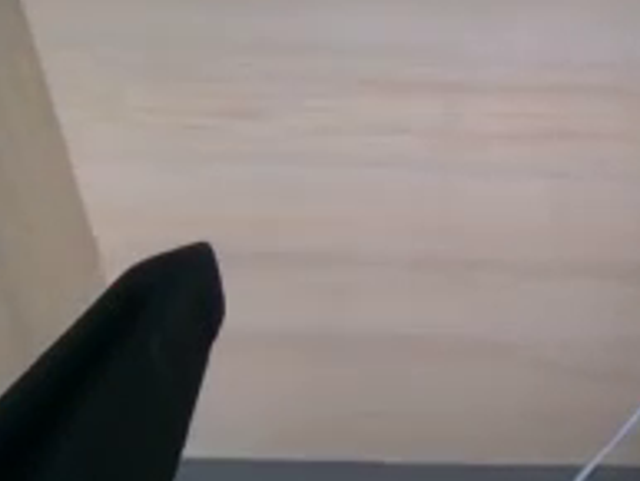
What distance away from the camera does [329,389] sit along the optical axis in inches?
44.53

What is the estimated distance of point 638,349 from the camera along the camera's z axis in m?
1.049

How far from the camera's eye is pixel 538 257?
3.236 feet

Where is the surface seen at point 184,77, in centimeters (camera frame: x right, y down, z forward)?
(-9.7, -12.0, 91.3)

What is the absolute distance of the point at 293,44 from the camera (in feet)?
2.892

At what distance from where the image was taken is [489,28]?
0.848 meters

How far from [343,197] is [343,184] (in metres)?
0.016

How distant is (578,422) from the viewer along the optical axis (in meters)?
1.127

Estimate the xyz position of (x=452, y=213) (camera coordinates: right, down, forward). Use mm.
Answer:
(116, -20, 967)

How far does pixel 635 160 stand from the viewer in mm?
906

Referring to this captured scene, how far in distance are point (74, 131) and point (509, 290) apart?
0.386 m

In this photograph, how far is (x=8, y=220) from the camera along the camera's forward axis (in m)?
0.873

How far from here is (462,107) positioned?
89.6 centimetres

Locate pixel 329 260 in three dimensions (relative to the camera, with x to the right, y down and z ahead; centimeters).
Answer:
(1.3, 2.2, 102.0)
